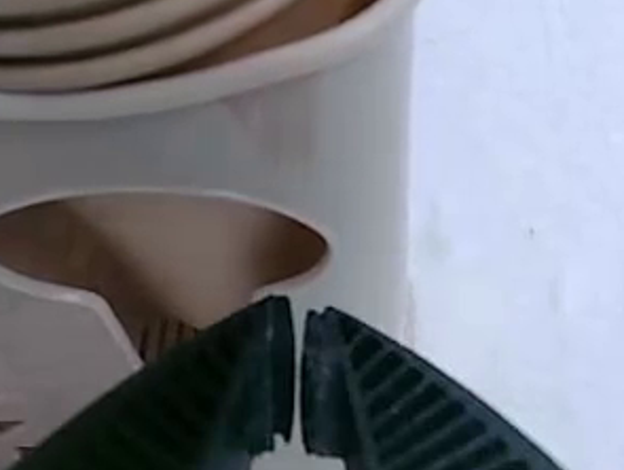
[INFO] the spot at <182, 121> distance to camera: 11.2 cm
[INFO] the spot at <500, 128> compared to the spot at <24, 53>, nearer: the spot at <24, 53>
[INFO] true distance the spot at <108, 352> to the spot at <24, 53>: 7.6 cm
